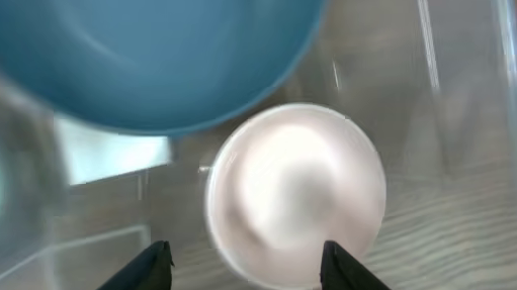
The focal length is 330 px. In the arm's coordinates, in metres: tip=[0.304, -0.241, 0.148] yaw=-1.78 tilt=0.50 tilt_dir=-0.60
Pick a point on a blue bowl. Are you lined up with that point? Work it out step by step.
Blue bowl: pixel (152, 42)
Going straight down, the gripper lands at: (207, 186)
Gap right in the image ≈ -0.039 m
Gap up in the image ≈ 0.102 m
Image right, in the arm's axes = (cos(yaw), sin(yaw)) = (cos(-1.78), sin(-1.78)) = (-0.208, -0.978)
Image up, in the arm's axes = (-sin(yaw), cos(yaw)) = (0.978, -0.208)
Move = gap right × image right + gap up × image up = -0.039 × (-0.208, -0.978) + 0.102 × (0.978, -0.208) = (0.108, 0.017) m
Goal = tip + move = (0.304, -0.241) + (0.108, 0.017) = (0.412, -0.224) m
Length of the move = √(0.108² + 0.017²) = 0.109 m
Lined up (within 0.02 m)? 0.109 ≥ 0.02, so no
